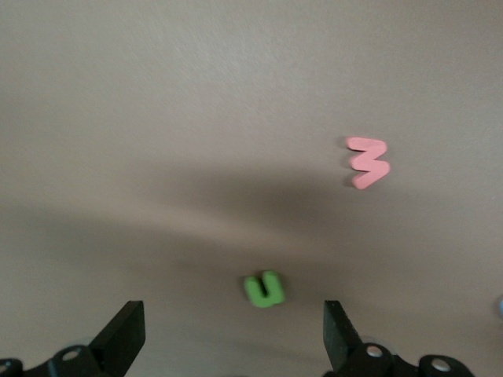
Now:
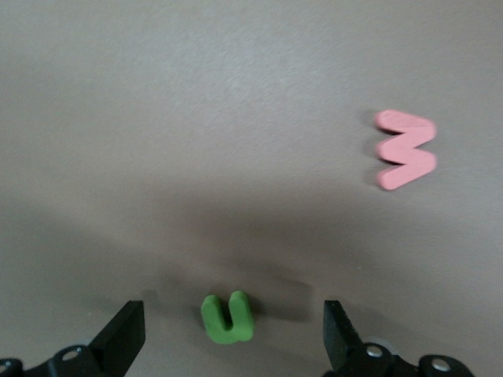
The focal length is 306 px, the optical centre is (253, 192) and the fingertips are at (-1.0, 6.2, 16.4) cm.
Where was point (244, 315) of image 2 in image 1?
[276, 286]
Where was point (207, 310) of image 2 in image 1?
[249, 286]
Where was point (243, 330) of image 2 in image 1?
[276, 296]
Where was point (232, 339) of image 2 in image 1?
[269, 303]
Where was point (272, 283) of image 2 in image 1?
[292, 262]
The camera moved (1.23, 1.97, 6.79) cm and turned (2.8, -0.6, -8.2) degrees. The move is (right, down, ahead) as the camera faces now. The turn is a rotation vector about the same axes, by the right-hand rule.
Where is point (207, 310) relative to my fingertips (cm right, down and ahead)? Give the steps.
Same point in image 1: (249, 286)
Lens distortion: small
Corrected for the turn = (249, 286) rotated by (-2.8, 0.6, 8.2) degrees = (237, 301)
Shift in x = 237 - 207 = 30 px
Pixels from centre = 237 - 253 = -16 px
Depth = (focal length * move right - pixels from centre * move ahead) / shift = (306 * 1.23 - (-16) * 6.79) / 30 = (376.38 - (-108.64)) / 30 = 485.02 / 30 = 16.2 cm
Right of the camera = (x - centre x) * depth / focal length = (207 - 253) * 16.2 / 306 = -2.4 cm
Down from the camera = (y - centre y) * depth / focal length = (310 - 192) * 16.2 / 306 = 6.2 cm
From the fingertips = (right, down, depth) - fingertips = (-2.4, 6.2, 16.2) - (-1.0, 6.2, 16.4) = (-1.4, 0.0, -0.2) cm
Between the fingers? yes
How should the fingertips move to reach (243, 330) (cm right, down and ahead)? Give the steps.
Same point in image 1: (276, 296)
Lens distortion: small
Corrected for the turn = (276, 296) rotated by (-2.8, 0.6, 8.2) degrees = (263, 316)
Shift in x = 263 - 243 = 20 px
Pixels from centre = 263 - 253 = 10 px
Depth = (focal length * move right - pixels from centre * move ahead) / shift = (306 * 1.23 - 10 * 6.79) / 20 = (376.38 - 67.9) / 20 = 308.48 / 20 = 15.4 cm
Right of the camera = (x - centre x) * depth / focal length = (243 - 253) * 15.4 / 306 = -0.5 cm
Down from the camera = (y - centre y) * depth / focal length = (330 - 192) * 15.4 / 306 = 6.9 cm
From the fingertips = (right, down, depth) - fingertips = (-0.5, 6.9, 15.4) - (-1.0, 6.2, 16.4) = (0.5, 0.7, -1.0) cm
Between the fingers? yes
